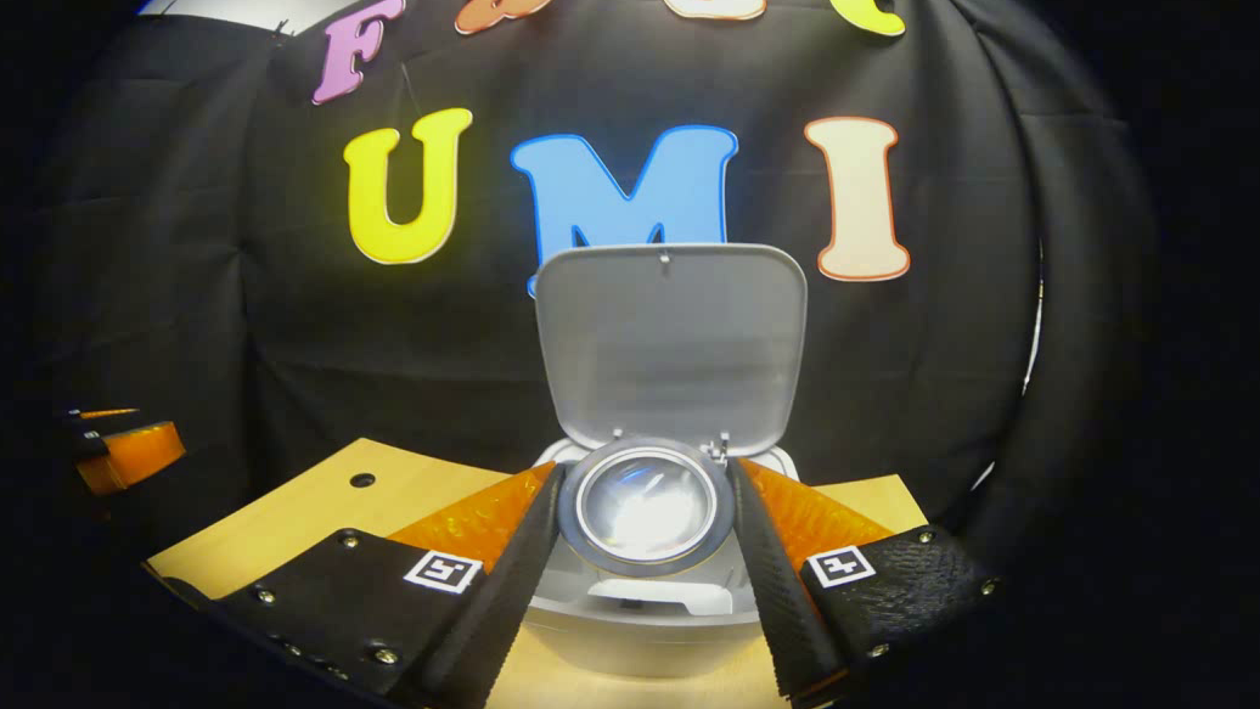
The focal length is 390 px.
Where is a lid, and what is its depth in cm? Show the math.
Position in the image: (669, 319)
Opposite edges: (543, 349), (802, 349)
Span in pixels = 802 − 543 = 259 px
True span ≈ 19.7 cm
Distance from the camera = focal length × true span ÷ span in pixels = 390 × 19.7 ÷ 259 = 29.7 cm
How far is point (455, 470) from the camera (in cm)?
60.1
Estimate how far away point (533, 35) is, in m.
0.492
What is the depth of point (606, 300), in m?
0.273
